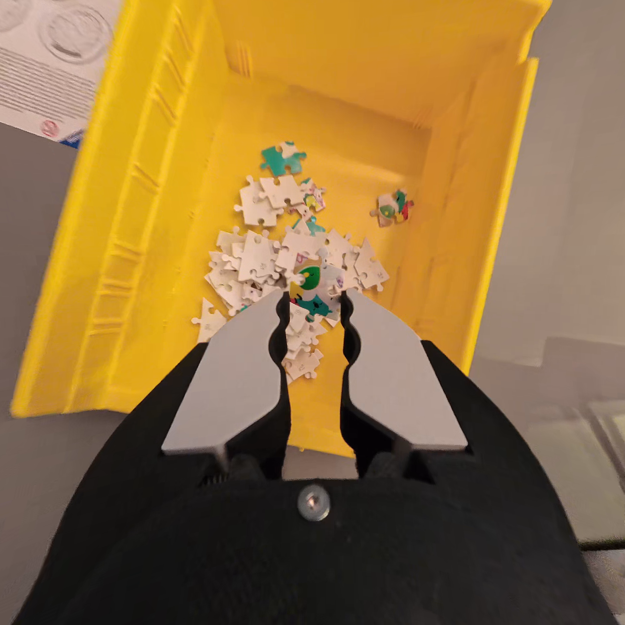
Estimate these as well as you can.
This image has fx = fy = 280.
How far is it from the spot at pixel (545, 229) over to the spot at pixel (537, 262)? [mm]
34 mm
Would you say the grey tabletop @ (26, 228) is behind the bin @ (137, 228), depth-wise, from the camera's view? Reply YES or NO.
YES
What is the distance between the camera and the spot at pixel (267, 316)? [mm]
About 108 mm.
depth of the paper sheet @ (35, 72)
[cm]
22.4 cm from the camera.
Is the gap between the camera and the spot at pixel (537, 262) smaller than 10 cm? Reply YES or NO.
NO
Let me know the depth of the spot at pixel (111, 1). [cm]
About 22.7 cm.
